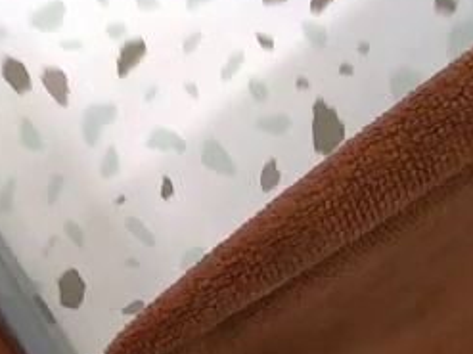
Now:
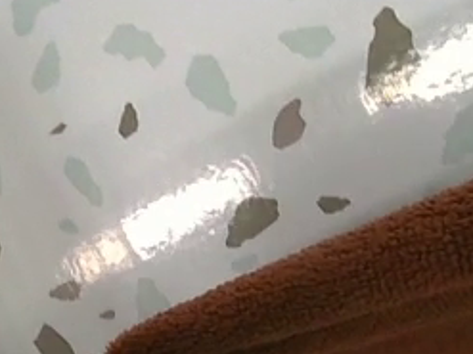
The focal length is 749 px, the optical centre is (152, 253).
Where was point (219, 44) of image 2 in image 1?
[220, 134]
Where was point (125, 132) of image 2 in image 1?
[165, 196]
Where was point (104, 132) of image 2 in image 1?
[151, 198]
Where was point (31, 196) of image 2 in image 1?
[105, 246]
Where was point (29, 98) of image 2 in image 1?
[99, 183]
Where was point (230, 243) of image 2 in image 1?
hidden
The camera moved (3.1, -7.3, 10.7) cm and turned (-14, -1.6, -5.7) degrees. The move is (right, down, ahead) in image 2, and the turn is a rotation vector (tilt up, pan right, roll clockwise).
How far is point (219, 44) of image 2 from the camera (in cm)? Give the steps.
In image 1: (220, 134)
Lens distortion: small
Corrected for the turn = (220, 134) rotated by (14, 1.6, 5.7) degrees = (269, -56)
Parallax in y = -56 - 44 = -100 px
Pixels from centre = -56 - 253 = -309 px
Depth = (focal length * move down - pixels from centre * move ahead) / parallax = (749 * (-7.3) - (-309) * 10.7) / (-100) = (-5467.7 - (-3306.3)) / (-100) = -2161.4 / (-100) = 21.6 cm
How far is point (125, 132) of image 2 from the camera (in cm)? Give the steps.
In image 1: (165, 196)
Lens distortion: small
Corrected for the turn = (165, 196) rotated by (14, 1.6, 5.7) degrees = (203, 7)
Parallax in y = 7 - 132 = -125 px
Pixels from centre = 7 - 253 = -246 px
Depth = (focal length * move down - pixels from centre * move ahead) / parallax = (749 * (-7.3) - (-246) * 10.7) / (-125) = (-5467.7 - (-2632.2)) / (-125) = -2835.5 / (-125) = 22.7 cm
